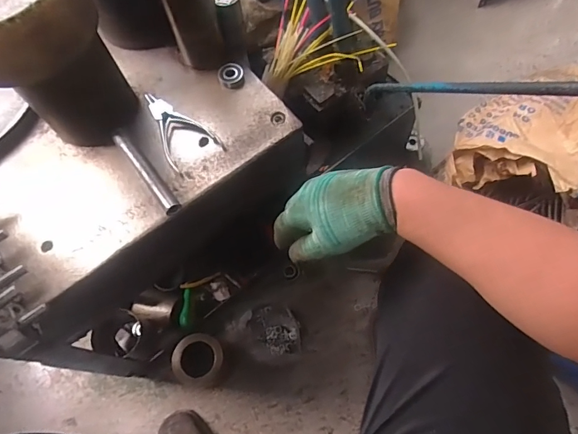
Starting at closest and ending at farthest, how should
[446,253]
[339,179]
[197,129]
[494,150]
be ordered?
[446,253] < [339,179] < [197,129] < [494,150]

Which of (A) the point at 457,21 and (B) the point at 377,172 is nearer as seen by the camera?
(B) the point at 377,172

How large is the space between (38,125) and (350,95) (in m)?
0.462

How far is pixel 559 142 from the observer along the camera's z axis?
32.48 inches

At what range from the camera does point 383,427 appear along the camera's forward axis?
1.558 ft

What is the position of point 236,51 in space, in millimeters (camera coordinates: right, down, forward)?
(-77, -247, 640)

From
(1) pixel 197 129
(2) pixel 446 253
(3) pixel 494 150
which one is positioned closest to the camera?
(2) pixel 446 253

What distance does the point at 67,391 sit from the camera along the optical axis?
2.899 ft

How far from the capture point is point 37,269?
1.685ft

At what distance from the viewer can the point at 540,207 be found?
941 mm

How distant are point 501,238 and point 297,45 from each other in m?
0.483

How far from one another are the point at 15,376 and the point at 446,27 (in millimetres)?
1357

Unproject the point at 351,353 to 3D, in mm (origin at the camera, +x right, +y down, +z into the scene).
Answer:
(131, 281, 871)

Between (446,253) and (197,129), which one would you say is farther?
(197,129)

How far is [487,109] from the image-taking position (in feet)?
3.035

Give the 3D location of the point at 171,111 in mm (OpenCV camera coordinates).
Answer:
(-155, -141, 577)

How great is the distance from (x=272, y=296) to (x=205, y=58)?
509 millimetres

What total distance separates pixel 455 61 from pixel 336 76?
2.091ft

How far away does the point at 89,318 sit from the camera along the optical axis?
605mm

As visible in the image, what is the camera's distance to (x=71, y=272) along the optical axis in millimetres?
508

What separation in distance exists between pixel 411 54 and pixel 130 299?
1008 millimetres

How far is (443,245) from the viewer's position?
37.8cm

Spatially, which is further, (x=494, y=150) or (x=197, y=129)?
(x=494, y=150)
